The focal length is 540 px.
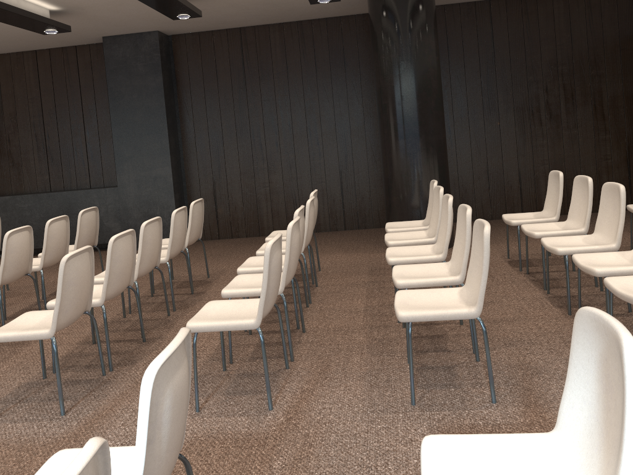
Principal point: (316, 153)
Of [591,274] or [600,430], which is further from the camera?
[591,274]

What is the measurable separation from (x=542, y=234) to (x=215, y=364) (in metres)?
2.82

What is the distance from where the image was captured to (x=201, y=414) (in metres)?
2.95

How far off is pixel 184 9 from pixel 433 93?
9.54ft

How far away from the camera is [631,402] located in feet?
4.16

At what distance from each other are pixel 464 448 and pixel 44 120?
837cm

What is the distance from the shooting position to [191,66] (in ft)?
26.8

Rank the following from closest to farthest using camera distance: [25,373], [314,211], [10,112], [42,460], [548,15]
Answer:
[42,460]
[25,373]
[314,211]
[548,15]
[10,112]

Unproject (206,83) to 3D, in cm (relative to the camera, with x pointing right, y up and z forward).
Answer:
(-166, 105, 816)

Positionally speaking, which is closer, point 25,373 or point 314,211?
point 25,373

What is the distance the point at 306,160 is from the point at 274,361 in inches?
184

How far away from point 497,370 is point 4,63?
8.40 m

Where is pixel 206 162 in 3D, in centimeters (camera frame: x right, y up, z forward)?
(-166, -14, 822)

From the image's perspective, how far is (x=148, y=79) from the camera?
25.7ft

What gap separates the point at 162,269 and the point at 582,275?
4.58 meters

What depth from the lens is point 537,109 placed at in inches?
304

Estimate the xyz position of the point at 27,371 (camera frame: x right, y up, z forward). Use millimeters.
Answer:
(-2008, -1512, 3765)

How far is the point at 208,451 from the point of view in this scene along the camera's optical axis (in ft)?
8.47

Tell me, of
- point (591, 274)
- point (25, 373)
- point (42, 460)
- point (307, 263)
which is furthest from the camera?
point (307, 263)

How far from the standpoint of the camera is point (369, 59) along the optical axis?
26.0 ft

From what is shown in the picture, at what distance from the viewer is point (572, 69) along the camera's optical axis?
7655 mm

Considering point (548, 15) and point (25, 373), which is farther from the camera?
point (548, 15)

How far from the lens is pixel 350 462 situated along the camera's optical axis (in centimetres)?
240
